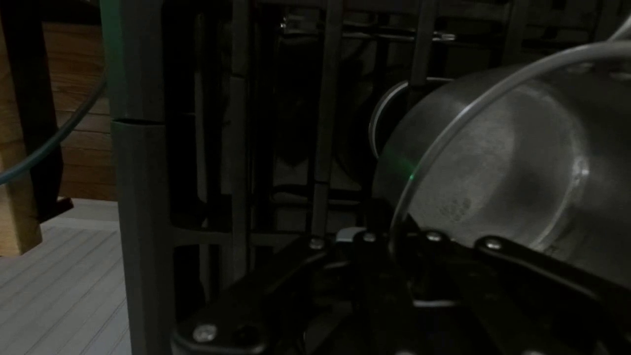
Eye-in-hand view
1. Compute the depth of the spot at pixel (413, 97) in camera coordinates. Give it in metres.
Roughly 0.211 metres.
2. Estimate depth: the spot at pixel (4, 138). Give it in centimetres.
It's about 31.4 centimetres away.
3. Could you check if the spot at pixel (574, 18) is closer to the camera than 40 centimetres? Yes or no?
Yes
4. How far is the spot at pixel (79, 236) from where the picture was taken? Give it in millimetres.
Roughly 1022 millimetres from the viewpoint.
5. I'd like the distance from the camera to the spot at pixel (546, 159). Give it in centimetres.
Approximately 21.3 centimetres.
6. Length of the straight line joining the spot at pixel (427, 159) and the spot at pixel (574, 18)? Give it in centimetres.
They're about 15.3 centimetres apart.
